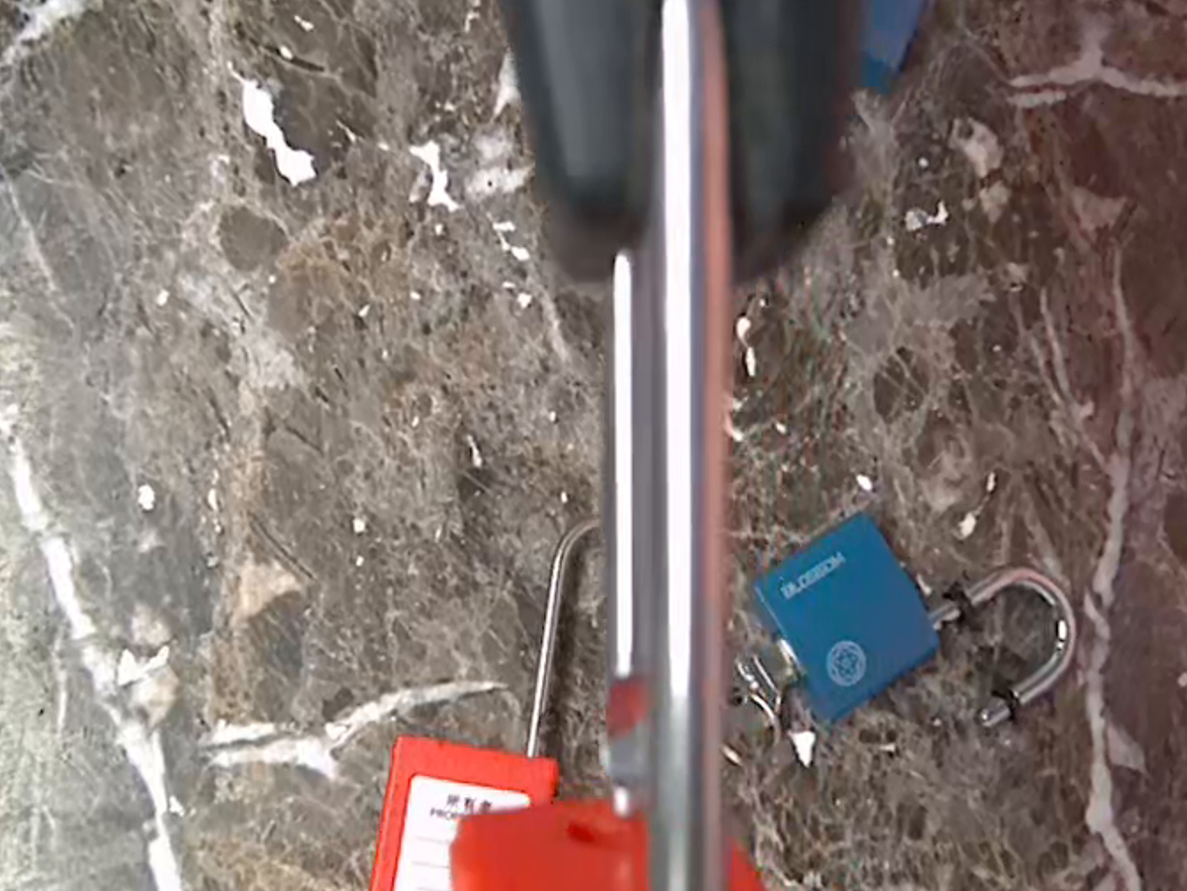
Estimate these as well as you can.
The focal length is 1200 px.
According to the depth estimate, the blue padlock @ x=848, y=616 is twenty-nine centimetres from the camera.
